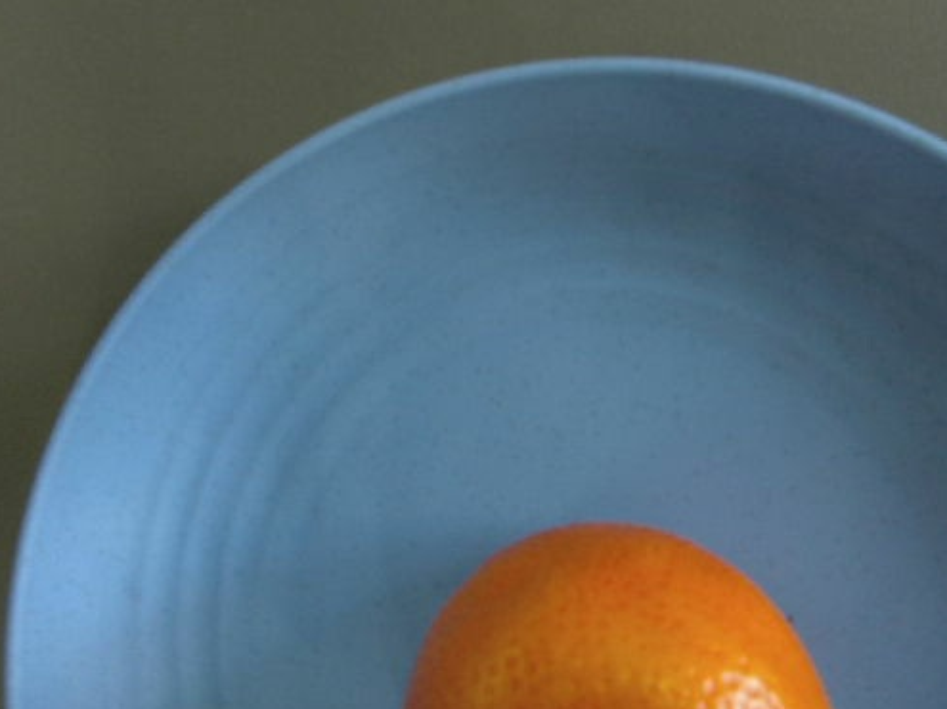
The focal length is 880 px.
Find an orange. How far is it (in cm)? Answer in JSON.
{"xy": [588, 622], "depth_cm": 13.5}
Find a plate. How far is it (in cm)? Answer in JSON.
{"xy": [710, 302], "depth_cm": 17.7}
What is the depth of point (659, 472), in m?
0.178
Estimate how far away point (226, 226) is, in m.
0.170
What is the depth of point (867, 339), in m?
0.170
